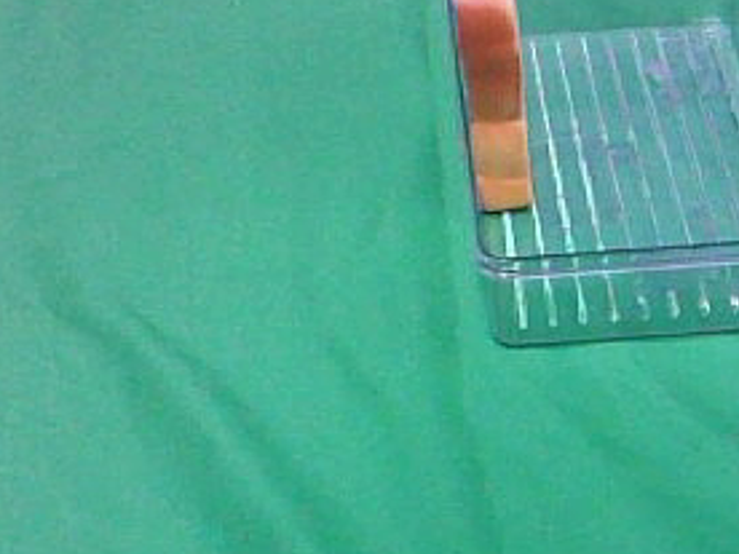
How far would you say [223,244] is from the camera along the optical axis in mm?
497

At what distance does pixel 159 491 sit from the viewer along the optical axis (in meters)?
0.425

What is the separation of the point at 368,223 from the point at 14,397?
0.463 feet

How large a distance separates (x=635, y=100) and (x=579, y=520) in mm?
203

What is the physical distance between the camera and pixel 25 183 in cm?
52.4

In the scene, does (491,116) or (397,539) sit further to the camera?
(491,116)

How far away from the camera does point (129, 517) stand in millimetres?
419

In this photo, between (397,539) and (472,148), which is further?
(472,148)

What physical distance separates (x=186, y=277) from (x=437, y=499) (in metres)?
0.133

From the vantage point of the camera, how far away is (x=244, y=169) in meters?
0.524

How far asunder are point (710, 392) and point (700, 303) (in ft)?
0.099

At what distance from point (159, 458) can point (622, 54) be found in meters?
0.265

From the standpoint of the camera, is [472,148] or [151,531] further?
[472,148]

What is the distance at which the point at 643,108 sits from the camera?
0.536 metres

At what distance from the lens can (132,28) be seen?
1.923ft

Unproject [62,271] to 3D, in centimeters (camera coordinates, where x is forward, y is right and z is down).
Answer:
(49.2, -11.1, -0.2)

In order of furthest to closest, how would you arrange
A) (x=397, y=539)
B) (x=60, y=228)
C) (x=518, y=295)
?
(x=60, y=228) > (x=518, y=295) > (x=397, y=539)

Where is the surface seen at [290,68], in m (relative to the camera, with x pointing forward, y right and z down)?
(0.564, -0.033, -0.088)

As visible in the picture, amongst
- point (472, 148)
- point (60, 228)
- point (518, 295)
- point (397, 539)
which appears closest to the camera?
point (397, 539)

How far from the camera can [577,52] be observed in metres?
0.562

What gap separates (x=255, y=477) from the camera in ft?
1.400

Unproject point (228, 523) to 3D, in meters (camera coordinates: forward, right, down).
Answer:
(0.416, -0.044, 0.077)

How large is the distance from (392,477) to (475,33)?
0.149m
